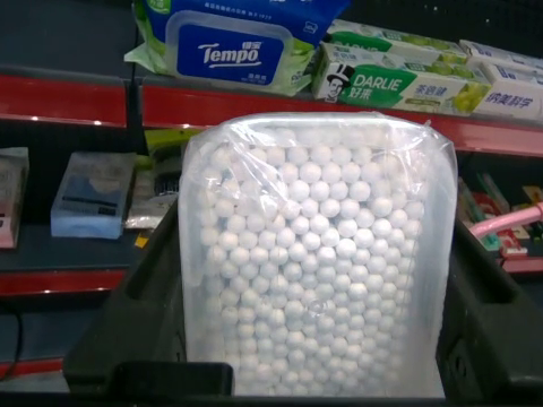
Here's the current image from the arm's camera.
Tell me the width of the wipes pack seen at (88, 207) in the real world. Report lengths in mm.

119

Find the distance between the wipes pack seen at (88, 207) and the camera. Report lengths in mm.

697

